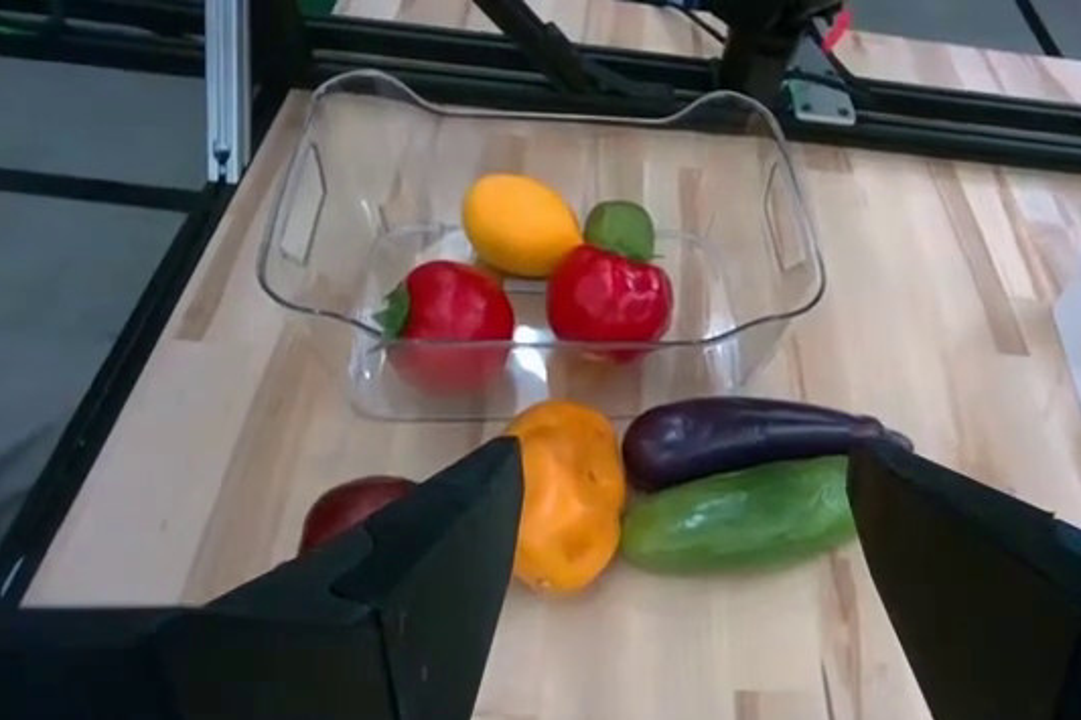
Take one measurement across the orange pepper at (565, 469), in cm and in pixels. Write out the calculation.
Actual size ≈ 8.6 cm
Edge pixels: (562, 403), (573, 591)
Apparent size = √((573 − 562)² + (591 − 403)²) = 188 px
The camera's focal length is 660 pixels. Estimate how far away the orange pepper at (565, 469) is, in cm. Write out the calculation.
Distance from the camera = focal length × actual size ÷ apparent size = 660 × 8.6 ÷ 188 = 30.2 cm
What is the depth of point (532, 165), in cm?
48.7
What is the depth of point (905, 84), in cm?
58.0
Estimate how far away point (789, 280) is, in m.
0.345
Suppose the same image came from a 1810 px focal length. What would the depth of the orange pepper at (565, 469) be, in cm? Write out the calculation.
Distance from the camera = focal length × actual size ÷ apparent size = 1810 × 8.6 ÷ 188 = 82.8 cm
